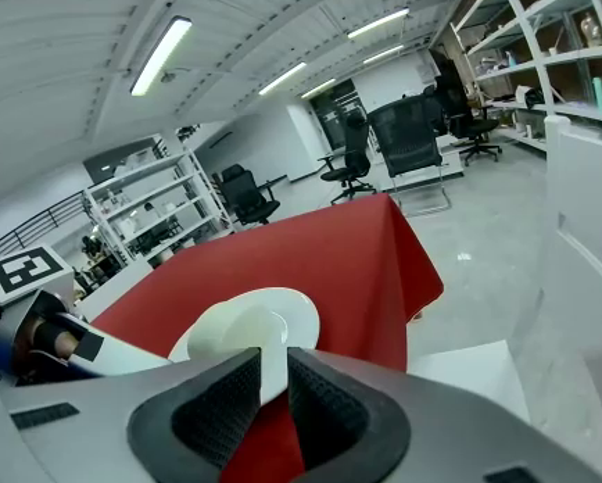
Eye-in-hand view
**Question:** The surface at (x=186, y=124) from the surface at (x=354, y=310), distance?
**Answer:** 531.2cm.

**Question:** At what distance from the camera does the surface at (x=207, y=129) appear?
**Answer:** 503.7cm.

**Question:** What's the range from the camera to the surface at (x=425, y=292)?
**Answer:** 43.6cm.

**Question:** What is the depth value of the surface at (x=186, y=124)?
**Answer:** 393.6cm.

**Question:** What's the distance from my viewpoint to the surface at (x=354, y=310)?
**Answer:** 18.0cm.

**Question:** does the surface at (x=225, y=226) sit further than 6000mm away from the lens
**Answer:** Nope.

